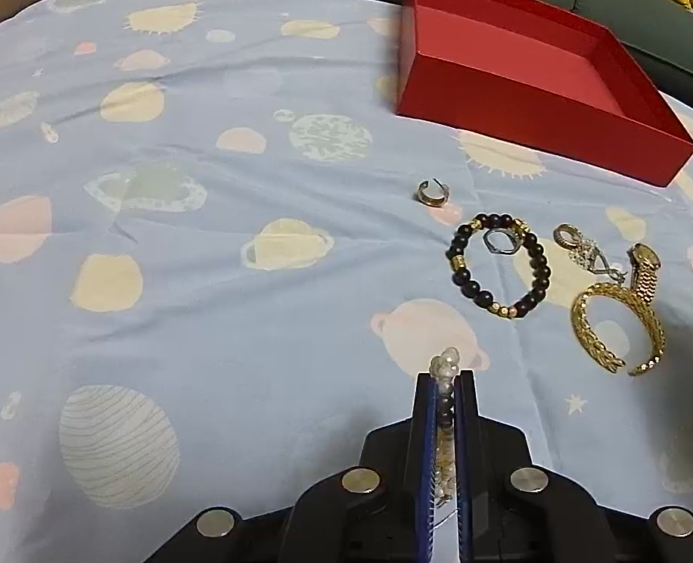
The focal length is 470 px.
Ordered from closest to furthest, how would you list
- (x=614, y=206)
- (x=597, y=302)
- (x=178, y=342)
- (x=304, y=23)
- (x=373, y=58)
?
(x=178, y=342) < (x=597, y=302) < (x=614, y=206) < (x=373, y=58) < (x=304, y=23)

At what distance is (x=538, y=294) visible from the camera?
227 mm

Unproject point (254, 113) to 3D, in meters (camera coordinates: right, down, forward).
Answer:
(-0.063, -0.106, 0.286)

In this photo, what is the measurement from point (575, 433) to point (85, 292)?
229 millimetres

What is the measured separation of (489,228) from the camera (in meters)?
0.26

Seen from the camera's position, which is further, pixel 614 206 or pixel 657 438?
pixel 614 206

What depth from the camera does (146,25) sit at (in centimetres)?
33.7

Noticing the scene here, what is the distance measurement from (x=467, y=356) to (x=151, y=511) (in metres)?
0.15

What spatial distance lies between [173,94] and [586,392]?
30.6 centimetres

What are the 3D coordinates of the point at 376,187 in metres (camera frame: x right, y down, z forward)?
(0.016, -0.053, 0.260)

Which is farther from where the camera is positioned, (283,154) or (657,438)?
(283,154)

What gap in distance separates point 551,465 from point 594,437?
29 millimetres

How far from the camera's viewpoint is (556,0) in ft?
2.71

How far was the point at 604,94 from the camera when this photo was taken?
411mm

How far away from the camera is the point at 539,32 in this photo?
1.476ft

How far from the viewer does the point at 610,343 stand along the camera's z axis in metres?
0.22

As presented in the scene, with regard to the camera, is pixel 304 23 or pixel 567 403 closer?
pixel 567 403

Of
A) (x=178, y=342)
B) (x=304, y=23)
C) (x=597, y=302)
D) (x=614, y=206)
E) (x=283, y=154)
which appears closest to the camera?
(x=178, y=342)

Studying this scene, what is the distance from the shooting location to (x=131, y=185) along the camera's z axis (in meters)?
0.23

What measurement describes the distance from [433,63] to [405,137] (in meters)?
0.05

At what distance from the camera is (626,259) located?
0.860ft

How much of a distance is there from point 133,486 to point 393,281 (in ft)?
0.48

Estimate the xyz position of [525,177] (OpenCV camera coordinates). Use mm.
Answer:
(116, -69, 287)
